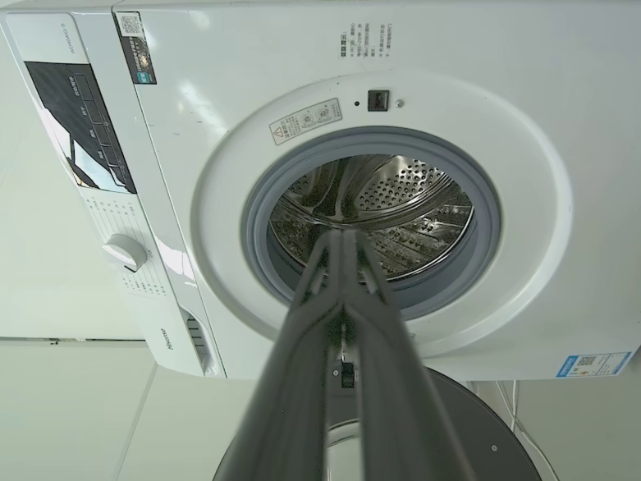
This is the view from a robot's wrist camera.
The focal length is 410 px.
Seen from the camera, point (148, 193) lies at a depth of 19.7 inches.
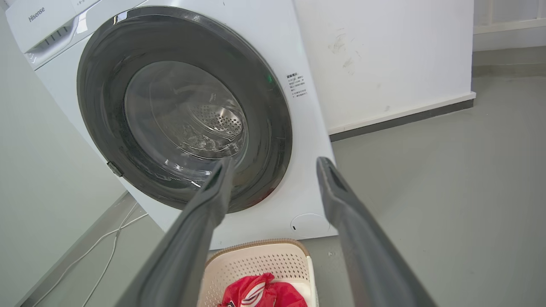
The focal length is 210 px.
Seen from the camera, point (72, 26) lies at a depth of 16.4 inches.
